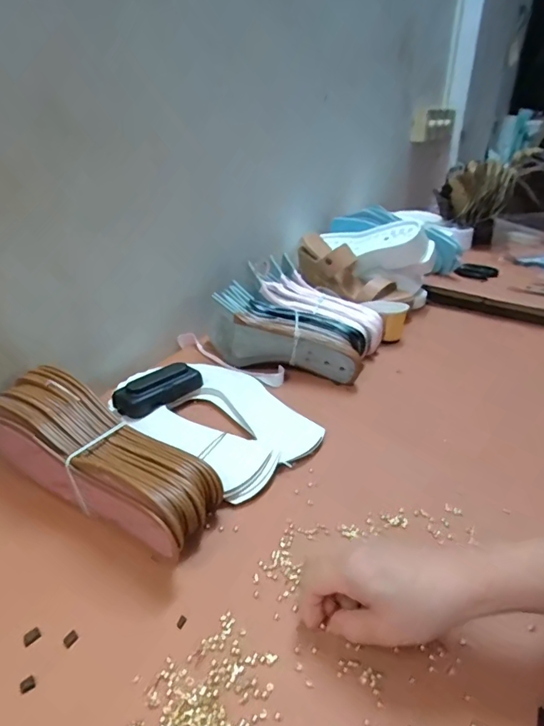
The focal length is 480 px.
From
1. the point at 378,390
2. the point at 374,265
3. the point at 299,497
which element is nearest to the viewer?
the point at 299,497

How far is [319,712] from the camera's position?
0.30 m

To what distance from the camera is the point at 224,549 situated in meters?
0.41

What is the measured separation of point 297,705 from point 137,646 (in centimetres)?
11.6

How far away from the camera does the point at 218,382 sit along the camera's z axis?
610 millimetres

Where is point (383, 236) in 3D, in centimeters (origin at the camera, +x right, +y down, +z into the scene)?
(19.8, -22.4, 85.4)

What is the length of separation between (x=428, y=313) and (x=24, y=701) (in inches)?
30.05

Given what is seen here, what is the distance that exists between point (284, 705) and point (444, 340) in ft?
1.98

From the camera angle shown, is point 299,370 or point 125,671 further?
point 299,370

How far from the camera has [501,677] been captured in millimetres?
321

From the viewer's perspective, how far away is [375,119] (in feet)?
4.36

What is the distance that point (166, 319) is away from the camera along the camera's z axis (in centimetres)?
70.4

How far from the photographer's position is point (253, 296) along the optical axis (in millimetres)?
697

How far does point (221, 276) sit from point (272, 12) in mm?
904

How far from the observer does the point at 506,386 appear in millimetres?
735

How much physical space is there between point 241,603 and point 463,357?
539 millimetres

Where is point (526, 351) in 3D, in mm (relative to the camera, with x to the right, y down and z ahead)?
(404, -18, 764)

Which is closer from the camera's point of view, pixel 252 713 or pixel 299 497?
pixel 252 713

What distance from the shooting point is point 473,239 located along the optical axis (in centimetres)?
107.8

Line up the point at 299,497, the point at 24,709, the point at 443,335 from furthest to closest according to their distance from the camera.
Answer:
the point at 443,335 → the point at 299,497 → the point at 24,709

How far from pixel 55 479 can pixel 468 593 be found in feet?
1.14

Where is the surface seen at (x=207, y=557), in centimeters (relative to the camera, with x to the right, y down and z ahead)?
(-5.4, 16.3, 40.1)
